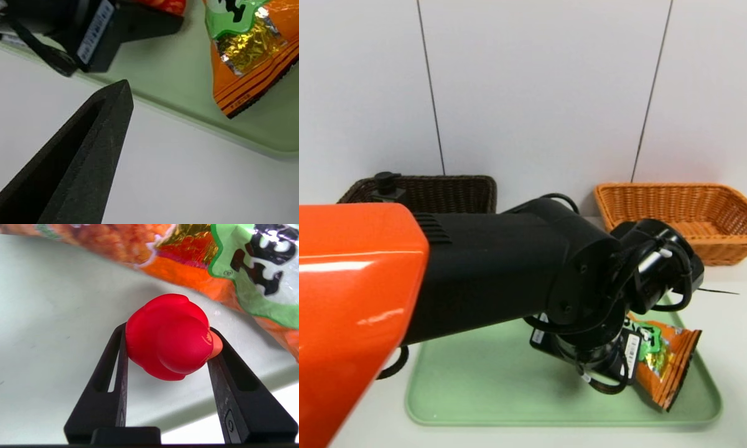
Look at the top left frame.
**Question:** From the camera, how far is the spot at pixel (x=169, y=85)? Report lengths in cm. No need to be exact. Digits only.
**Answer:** 36

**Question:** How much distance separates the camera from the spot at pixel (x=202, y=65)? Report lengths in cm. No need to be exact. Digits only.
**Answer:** 35

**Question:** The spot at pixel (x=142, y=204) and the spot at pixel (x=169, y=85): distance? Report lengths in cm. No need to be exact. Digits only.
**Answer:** 9

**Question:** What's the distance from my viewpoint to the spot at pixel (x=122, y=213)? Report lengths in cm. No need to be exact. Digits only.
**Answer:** 35

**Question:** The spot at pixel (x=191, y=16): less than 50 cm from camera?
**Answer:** Yes.

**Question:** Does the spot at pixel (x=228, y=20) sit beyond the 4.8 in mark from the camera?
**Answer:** Yes.

